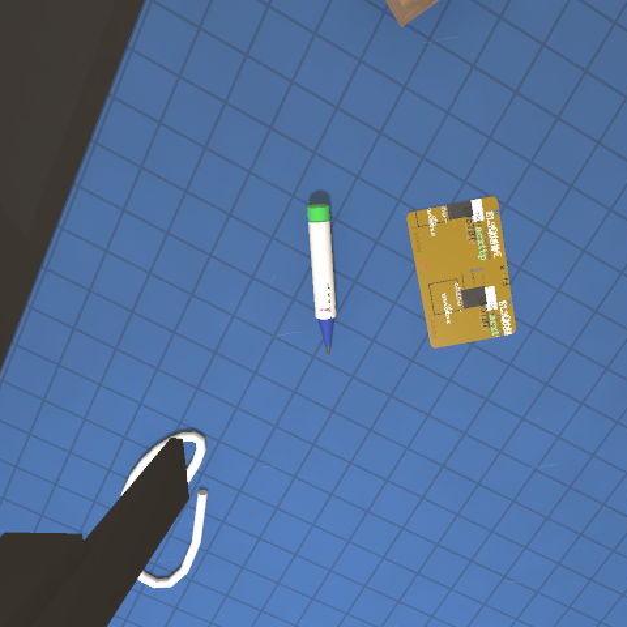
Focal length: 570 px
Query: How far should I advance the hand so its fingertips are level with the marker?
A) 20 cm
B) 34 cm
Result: A)
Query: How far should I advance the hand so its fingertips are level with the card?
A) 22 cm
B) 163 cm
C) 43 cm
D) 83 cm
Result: A)
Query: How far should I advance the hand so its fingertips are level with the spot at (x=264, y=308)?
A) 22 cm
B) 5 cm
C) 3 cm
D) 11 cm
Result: A)
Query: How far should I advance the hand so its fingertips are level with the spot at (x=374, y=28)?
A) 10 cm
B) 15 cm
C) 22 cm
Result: C)
